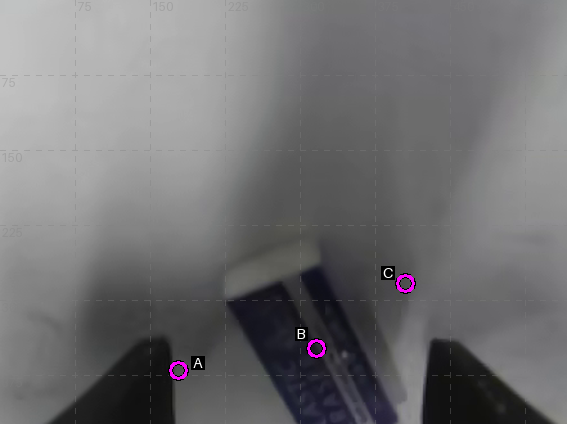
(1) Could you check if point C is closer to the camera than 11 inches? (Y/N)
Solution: Y
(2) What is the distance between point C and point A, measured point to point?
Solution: roughly 2.1 inches
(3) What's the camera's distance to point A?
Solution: roughly 5.6 inches
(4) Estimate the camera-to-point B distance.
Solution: roughly 4.8 inches
